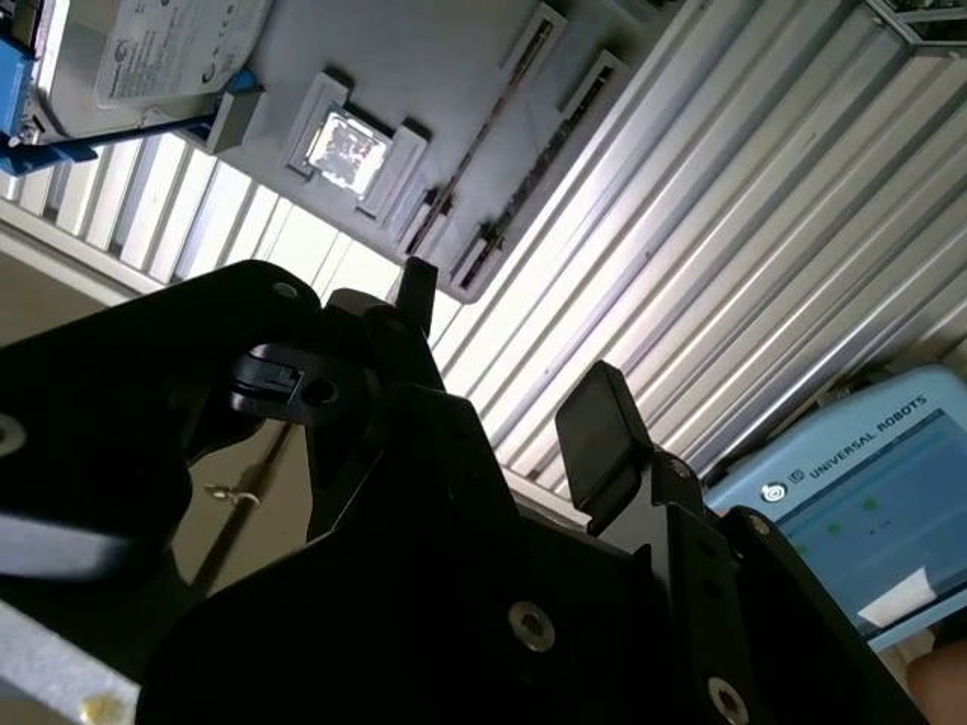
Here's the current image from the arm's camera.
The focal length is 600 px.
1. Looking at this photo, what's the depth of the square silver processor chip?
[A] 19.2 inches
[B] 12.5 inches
B
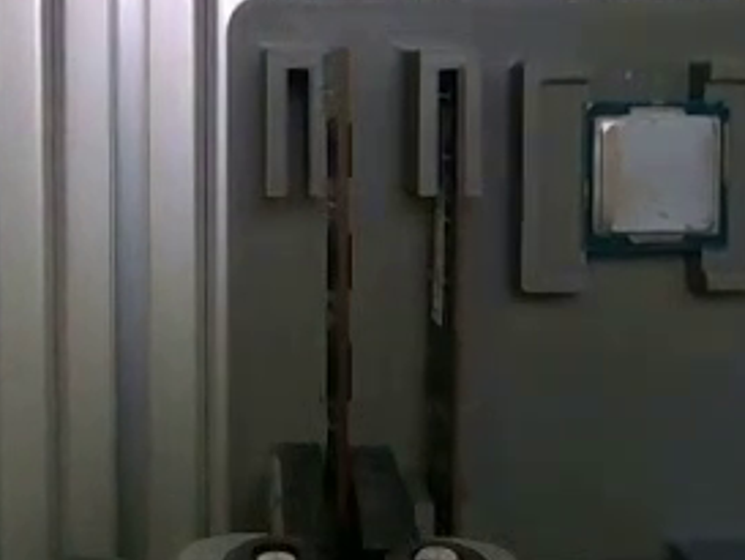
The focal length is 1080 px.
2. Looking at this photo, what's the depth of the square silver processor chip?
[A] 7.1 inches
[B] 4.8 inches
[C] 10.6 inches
C
